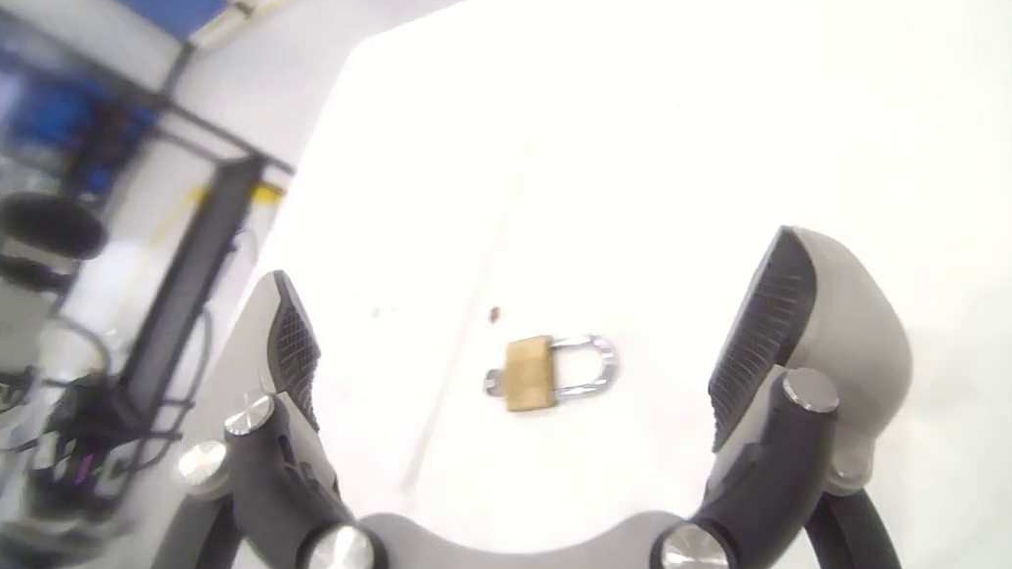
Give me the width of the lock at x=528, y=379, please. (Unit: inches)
1.7
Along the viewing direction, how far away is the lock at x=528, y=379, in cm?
29.9
